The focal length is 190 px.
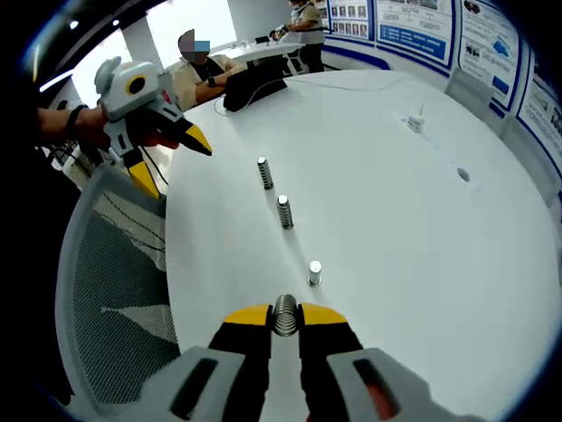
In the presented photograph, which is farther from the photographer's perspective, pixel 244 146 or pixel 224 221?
pixel 244 146

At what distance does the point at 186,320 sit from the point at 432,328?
1.050ft

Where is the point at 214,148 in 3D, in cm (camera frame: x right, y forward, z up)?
(-15.5, 40.6, 14.6)

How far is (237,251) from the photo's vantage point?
0.824 ft

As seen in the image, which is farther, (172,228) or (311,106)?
(311,106)

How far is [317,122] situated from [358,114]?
119 mm

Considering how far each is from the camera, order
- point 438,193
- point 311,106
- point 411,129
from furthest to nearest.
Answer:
point 311,106 > point 411,129 > point 438,193

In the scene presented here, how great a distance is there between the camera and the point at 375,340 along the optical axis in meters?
0.161

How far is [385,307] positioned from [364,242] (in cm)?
9.0

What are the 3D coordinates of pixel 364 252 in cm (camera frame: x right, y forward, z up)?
(10.7, 22.4, -5.3)

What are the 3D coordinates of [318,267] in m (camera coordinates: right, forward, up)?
(0.034, 0.166, -0.052)

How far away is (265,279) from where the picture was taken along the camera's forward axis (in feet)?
0.736

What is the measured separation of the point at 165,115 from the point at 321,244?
27.1cm

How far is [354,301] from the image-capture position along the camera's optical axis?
0.193 meters

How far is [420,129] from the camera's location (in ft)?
1.114

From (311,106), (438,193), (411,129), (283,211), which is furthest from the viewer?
(311,106)

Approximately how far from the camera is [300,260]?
0.762ft

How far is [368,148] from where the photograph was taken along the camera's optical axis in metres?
0.332

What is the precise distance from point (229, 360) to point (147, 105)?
0.938 ft

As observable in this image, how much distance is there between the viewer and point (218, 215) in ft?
0.954

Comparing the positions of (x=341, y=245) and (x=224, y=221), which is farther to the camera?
(x=224, y=221)

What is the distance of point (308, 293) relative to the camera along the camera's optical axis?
0.207m

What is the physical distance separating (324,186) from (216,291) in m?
0.220
